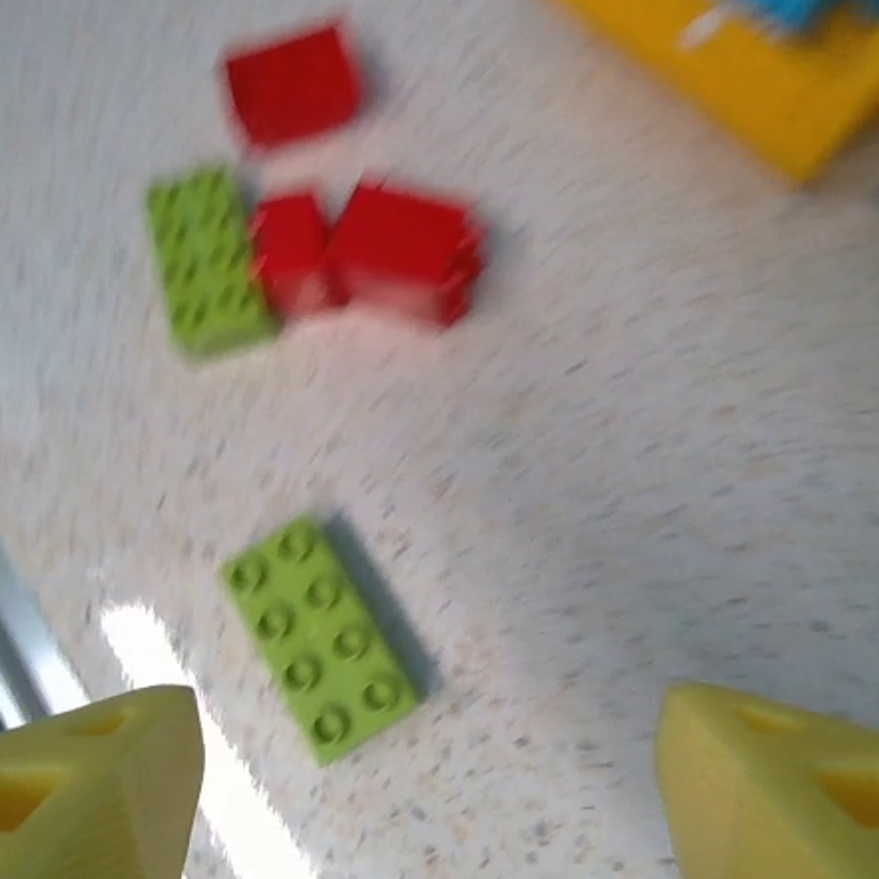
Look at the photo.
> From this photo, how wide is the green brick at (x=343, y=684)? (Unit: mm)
About 31 mm
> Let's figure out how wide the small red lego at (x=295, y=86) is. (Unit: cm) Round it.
About 5 cm
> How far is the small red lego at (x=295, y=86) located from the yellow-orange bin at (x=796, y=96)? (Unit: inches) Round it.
About 6 in
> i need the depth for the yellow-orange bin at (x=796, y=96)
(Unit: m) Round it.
About 0.23 m
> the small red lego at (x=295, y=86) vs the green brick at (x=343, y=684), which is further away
The small red lego
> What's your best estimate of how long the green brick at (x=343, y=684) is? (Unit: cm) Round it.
About 6 cm
